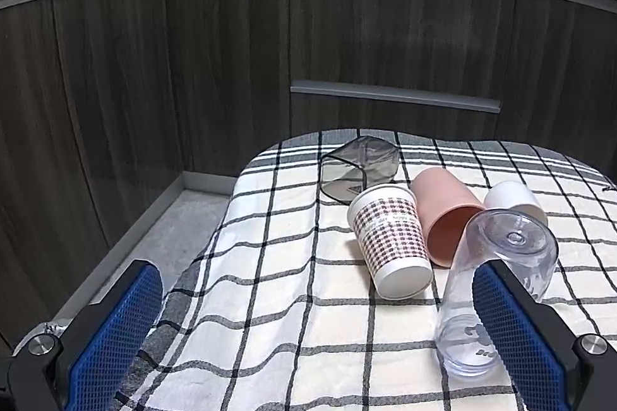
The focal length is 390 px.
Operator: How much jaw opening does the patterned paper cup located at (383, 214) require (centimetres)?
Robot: About 5.6 centimetres.
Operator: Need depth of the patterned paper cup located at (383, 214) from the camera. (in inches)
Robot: Somewhere near 13.7 inches.
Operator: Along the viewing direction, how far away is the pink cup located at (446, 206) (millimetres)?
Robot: Close to 352 millimetres.
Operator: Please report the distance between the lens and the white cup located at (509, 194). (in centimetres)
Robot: About 37.9 centimetres from the camera.
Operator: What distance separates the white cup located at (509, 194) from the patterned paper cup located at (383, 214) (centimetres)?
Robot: Close to 14.9 centimetres.
